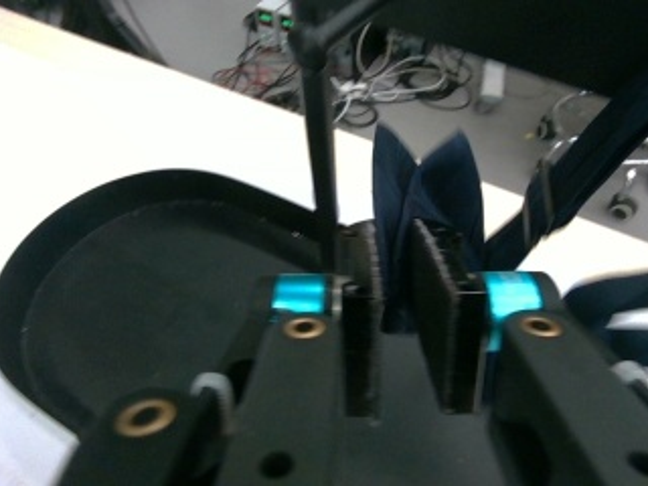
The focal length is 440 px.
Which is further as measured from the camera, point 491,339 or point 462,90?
point 462,90

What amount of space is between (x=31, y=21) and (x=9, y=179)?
28.9 centimetres

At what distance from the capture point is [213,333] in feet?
0.80

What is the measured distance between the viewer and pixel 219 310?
9.97 inches

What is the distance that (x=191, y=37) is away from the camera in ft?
5.78

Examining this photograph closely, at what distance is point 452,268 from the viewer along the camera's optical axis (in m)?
0.08

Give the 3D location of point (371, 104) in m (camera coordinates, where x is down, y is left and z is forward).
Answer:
(-0.458, -0.159, 1.446)

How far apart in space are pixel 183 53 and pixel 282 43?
0.39 meters

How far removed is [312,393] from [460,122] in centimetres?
146.9

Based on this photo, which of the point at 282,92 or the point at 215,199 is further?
the point at 282,92

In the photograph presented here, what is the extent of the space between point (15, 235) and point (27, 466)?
150 millimetres

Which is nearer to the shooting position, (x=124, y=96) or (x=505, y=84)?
(x=124, y=96)

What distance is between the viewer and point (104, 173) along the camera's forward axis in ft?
1.07

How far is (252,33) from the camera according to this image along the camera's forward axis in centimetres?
171.0

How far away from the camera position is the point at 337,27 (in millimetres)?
87

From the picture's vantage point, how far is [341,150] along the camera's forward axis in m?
0.36

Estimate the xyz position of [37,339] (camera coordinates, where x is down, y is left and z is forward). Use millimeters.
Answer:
(52, 154, 244)
